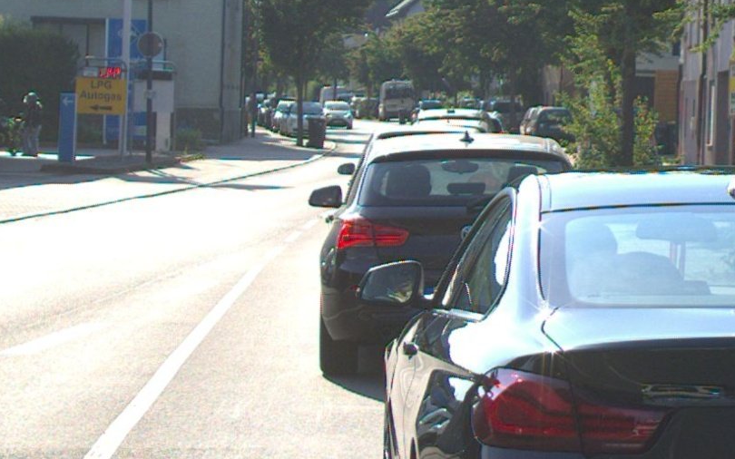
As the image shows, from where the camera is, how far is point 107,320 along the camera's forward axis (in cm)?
2307

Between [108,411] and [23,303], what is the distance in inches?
361

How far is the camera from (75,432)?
15.3m

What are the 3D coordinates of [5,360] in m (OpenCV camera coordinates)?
(-2.25, 0.81, 19.46)

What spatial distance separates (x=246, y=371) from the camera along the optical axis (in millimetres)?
18717

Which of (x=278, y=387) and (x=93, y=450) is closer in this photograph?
(x=93, y=450)

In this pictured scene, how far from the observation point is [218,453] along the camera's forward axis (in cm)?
1448

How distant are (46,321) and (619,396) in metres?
16.7

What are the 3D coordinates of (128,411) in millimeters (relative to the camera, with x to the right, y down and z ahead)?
(-1244, 941, 16253)

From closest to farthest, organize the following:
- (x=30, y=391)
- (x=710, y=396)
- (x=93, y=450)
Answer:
(x=710, y=396) → (x=93, y=450) → (x=30, y=391)

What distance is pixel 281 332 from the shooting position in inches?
864

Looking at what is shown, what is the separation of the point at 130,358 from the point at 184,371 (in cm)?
99

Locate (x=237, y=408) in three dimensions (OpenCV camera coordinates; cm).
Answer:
(-69, 94, 1644)

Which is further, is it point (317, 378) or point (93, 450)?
point (317, 378)

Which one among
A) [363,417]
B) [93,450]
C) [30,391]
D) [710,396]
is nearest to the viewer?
[710,396]

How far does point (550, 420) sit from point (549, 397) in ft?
0.23

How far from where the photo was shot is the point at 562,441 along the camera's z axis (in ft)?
23.0

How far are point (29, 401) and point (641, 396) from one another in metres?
10.2

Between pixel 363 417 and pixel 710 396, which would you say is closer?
pixel 710 396

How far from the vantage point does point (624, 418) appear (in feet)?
22.6

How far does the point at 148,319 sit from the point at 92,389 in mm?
5809

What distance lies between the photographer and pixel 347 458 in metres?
14.1

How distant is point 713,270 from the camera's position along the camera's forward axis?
958cm
